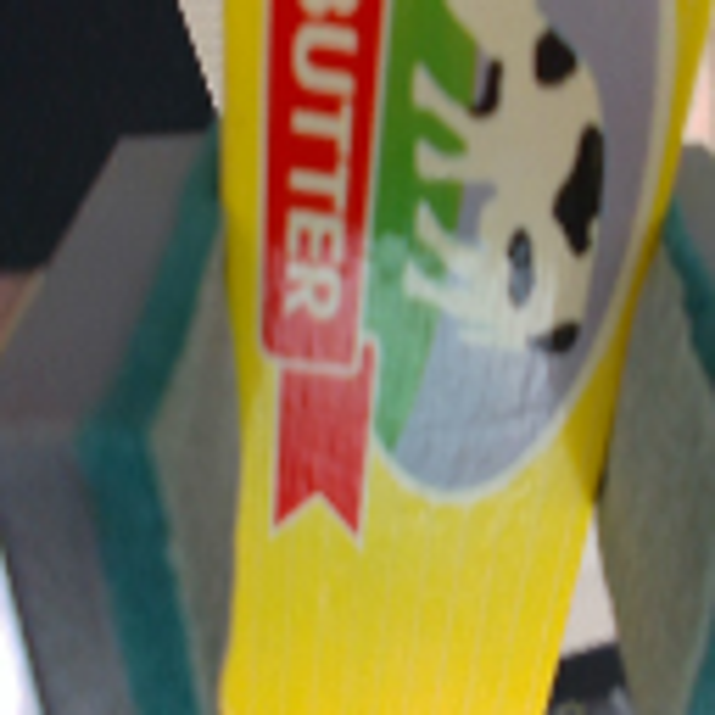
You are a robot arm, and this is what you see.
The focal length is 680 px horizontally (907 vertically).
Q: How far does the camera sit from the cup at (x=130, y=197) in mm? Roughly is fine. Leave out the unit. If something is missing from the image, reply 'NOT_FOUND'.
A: NOT_FOUND
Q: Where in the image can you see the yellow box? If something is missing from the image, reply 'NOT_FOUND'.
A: (x=421, y=365)
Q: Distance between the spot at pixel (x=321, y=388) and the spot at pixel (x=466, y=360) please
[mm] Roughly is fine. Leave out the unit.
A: 17
